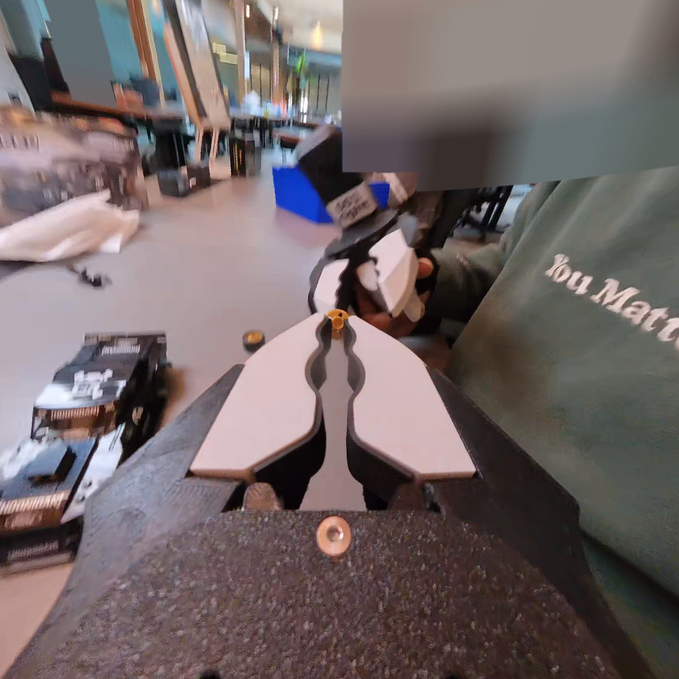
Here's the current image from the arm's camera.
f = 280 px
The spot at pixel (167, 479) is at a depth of 0.061 m.
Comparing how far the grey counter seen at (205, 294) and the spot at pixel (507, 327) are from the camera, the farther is the grey counter seen at (205, 294).
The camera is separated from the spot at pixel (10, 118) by 0.408 m.
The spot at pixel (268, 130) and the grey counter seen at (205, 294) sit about 5.639 m from each other.
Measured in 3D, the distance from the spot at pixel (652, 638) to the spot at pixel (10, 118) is 0.828 m.
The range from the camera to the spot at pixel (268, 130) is 4.757 m.
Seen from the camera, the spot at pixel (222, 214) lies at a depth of 0.678 m.
